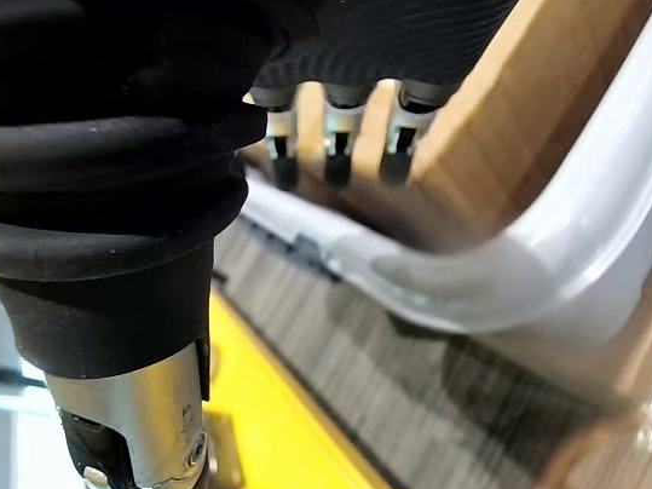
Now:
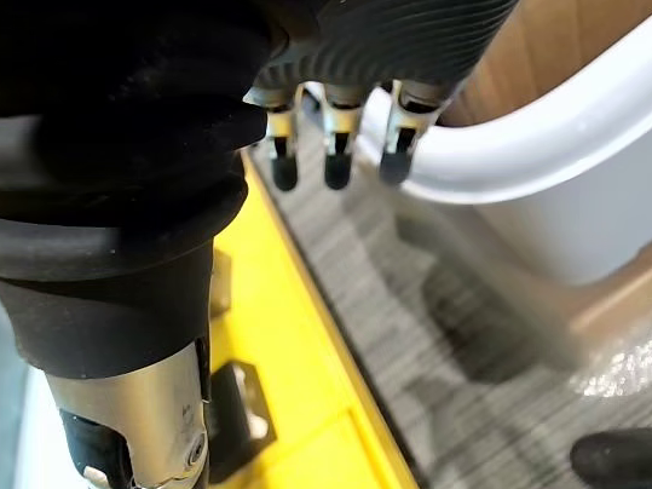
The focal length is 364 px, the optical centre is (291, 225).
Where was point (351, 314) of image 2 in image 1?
[380, 438]
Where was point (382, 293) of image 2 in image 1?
[405, 403]
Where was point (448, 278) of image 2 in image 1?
[466, 364]
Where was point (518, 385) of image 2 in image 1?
[589, 467]
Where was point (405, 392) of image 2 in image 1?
out of view
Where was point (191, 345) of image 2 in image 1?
on the gripper
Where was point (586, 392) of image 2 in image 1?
out of view
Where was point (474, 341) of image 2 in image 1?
[521, 430]
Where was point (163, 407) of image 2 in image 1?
on the gripper
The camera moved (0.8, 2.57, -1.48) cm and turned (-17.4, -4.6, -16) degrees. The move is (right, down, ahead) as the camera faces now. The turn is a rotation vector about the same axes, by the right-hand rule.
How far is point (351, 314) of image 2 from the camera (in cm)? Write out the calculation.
Same point in image 1: (380, 438)
Lens distortion: small
With the camera's turn undone = (380, 438) rotated by (17.4, 4.6, 16) degrees = (357, 329)
Shift in y = 329 − 314 = 15 px
Pixels from centre = 329 − 225 = 104 px
Depth = (focal length × move down − pixels from centre × move ahead) / shift = (364 × 2.57 − 104 × (-1.48)) / 15 = (935.48 − (-153.92)) / 15 = 1089.4 / 15 = 72.6 cm
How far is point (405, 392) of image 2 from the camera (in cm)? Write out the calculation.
Same point in image 1: out of view, so can't triangulate
Depth by eye ≈ 59.9 cm
